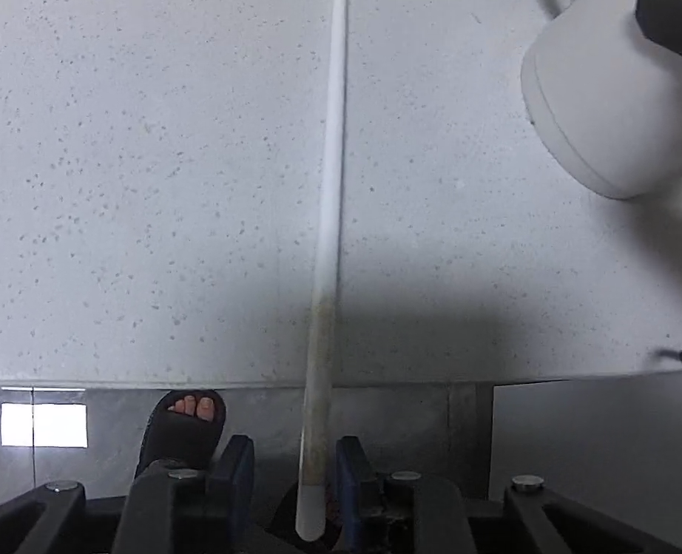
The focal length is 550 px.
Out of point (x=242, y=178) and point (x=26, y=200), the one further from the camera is point (x=242, y=178).
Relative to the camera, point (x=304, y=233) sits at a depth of 18.0 cm.
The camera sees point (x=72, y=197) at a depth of 15.8 cm.
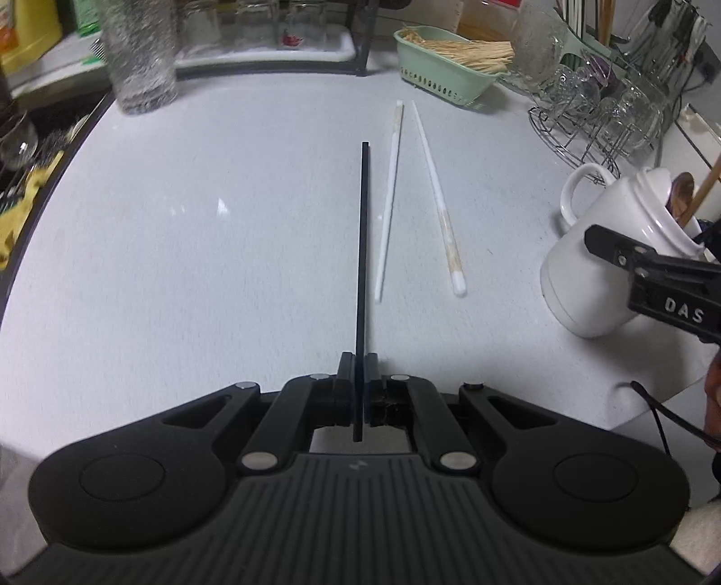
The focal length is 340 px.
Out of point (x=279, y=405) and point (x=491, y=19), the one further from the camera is point (x=491, y=19).
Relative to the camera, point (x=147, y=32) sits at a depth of 21.5 cm.
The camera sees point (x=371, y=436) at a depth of 17.0 cm.
